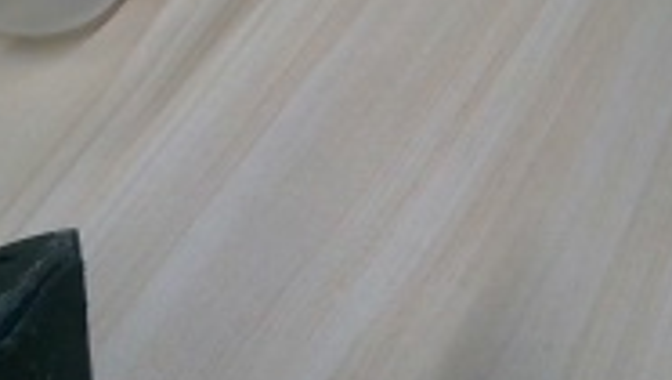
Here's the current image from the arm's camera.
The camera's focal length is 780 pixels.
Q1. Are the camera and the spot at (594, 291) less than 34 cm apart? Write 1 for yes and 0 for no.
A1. 1

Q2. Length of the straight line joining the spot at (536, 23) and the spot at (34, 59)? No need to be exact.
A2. 13 cm.

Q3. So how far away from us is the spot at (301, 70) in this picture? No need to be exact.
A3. 19 cm.

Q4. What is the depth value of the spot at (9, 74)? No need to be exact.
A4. 19 cm.

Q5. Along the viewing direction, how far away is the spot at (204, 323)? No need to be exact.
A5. 16 cm.

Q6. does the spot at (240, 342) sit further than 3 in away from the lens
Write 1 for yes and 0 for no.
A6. 1

